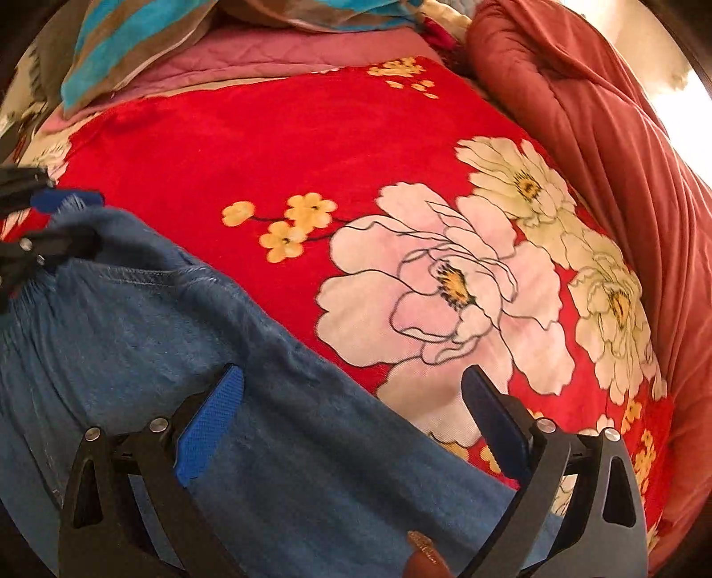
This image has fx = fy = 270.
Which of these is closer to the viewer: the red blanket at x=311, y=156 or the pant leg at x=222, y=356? The pant leg, it seems.
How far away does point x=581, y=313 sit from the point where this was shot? The depth is 15.1 cm.
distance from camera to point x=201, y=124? Point x=201, y=124 sits about 16.7 cm away.
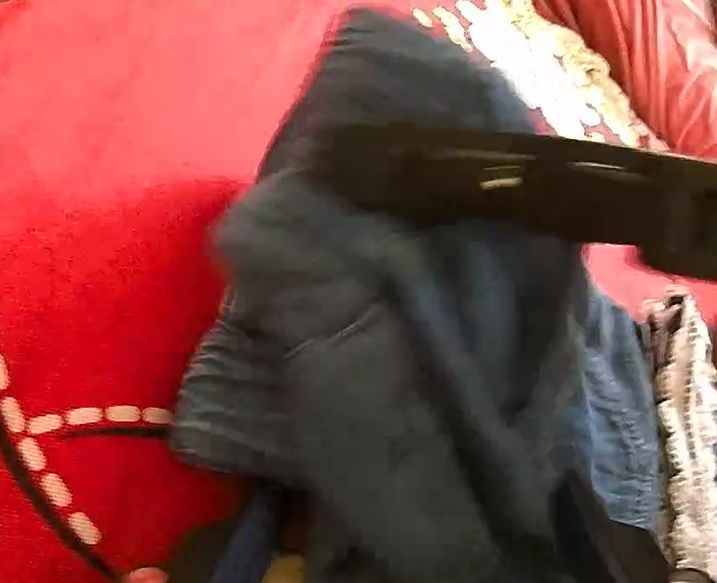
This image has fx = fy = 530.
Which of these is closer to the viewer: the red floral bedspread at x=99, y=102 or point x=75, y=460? Point x=75, y=460, it seems.
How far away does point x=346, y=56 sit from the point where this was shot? The depth is 11.1 cm.
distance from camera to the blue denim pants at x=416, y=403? The blue denim pants at x=416, y=403 sits about 9.6 cm away.
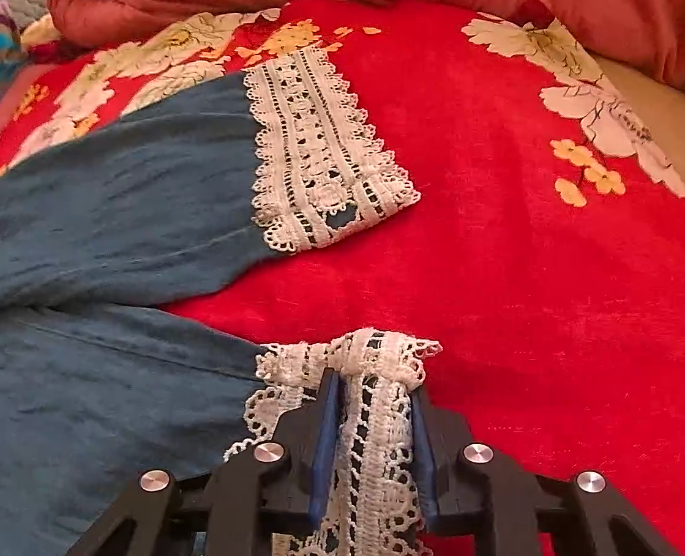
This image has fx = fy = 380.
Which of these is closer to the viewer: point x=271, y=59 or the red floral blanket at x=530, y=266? The red floral blanket at x=530, y=266, it seems.
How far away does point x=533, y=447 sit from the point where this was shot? The depth is 9.3 cm.
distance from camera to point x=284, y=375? Point x=284, y=375 sits about 11.7 cm away.
